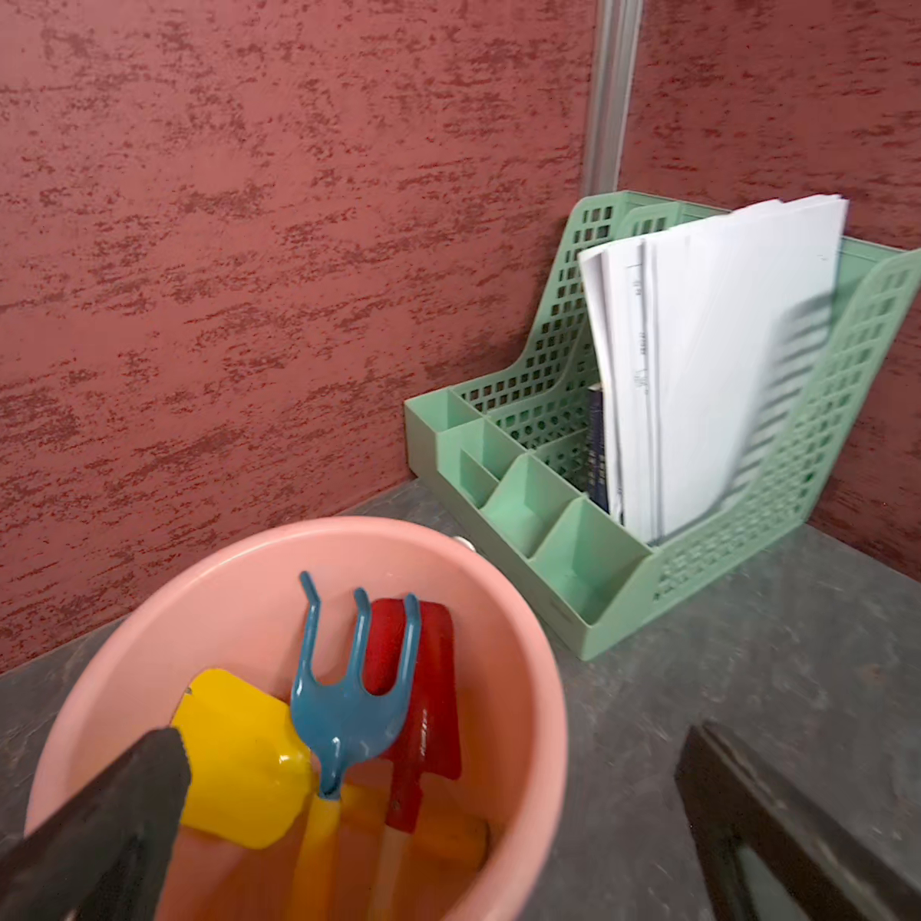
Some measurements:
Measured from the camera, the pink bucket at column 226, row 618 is thirty centimetres away.
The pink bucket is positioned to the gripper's left.
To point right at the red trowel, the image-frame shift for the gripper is down.
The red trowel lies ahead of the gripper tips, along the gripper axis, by thirteen centimetres.
